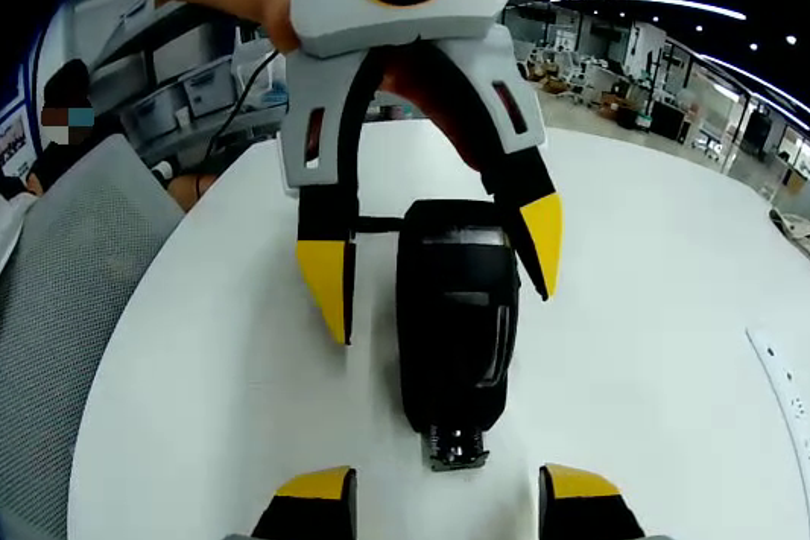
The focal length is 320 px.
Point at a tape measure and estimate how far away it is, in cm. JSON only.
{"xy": [453, 323], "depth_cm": 10.6}
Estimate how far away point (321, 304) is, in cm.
13.0
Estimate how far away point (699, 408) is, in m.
0.16
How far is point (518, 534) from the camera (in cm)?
11.8
